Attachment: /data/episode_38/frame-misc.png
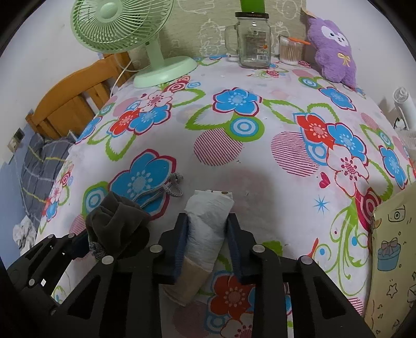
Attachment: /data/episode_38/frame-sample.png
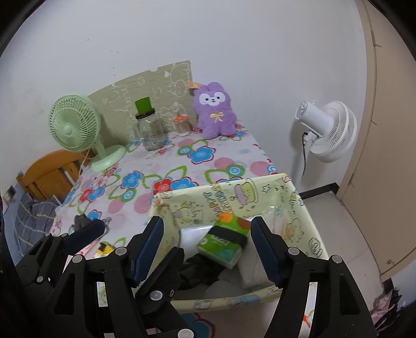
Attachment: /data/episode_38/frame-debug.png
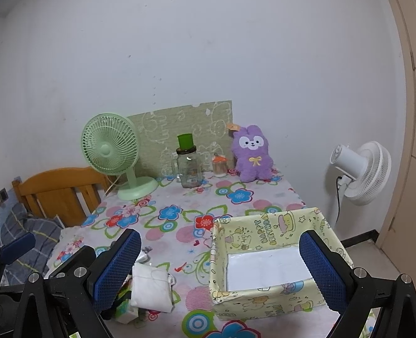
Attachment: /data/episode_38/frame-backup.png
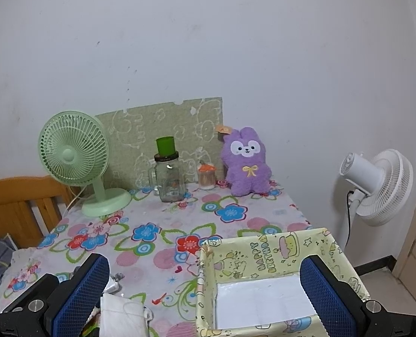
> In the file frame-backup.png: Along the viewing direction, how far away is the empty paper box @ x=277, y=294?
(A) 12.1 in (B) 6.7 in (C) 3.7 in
(A)
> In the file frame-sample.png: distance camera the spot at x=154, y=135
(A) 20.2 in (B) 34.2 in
(A)
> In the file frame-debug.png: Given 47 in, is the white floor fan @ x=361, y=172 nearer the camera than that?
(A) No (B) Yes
(B)
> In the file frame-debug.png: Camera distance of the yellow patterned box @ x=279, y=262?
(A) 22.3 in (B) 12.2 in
(B)
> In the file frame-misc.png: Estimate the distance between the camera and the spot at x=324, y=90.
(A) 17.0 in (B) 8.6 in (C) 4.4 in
(B)
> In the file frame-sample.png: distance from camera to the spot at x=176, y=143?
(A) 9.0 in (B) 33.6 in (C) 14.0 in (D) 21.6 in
(D)
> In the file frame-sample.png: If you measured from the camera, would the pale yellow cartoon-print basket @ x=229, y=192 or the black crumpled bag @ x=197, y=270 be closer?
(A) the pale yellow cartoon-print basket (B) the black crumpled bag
(B)
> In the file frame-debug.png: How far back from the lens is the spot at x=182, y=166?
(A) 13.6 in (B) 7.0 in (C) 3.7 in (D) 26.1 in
(D)
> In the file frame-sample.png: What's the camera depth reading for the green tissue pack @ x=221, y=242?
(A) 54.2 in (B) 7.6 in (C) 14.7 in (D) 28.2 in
(B)
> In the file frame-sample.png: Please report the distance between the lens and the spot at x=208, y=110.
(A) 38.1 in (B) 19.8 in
(B)
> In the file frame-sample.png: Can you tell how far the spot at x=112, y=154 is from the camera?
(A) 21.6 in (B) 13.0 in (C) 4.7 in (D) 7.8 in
(A)
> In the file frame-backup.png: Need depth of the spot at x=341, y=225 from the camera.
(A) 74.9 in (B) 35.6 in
(B)
